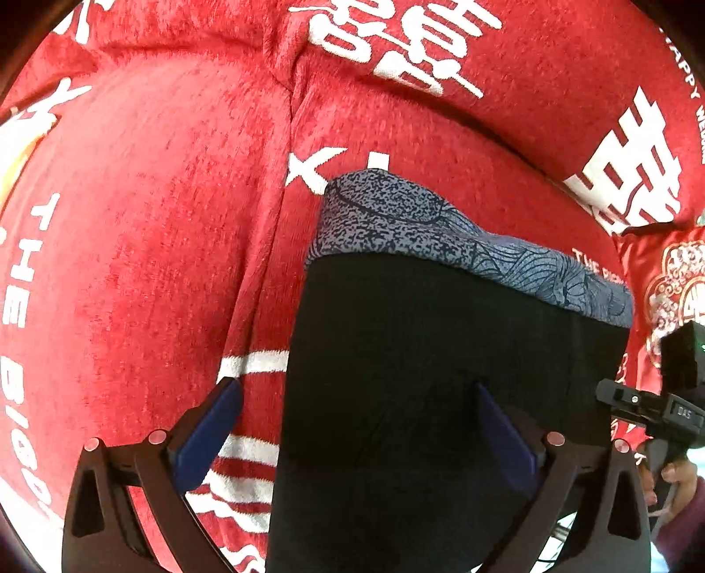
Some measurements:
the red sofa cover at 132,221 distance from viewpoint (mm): 126
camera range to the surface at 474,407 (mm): 95
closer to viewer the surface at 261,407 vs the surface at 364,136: surface at 261,407
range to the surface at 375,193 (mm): 95
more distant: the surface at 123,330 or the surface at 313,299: surface at 123,330
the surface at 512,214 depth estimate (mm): 225
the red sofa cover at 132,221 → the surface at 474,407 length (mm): 214
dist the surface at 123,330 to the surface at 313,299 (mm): 124
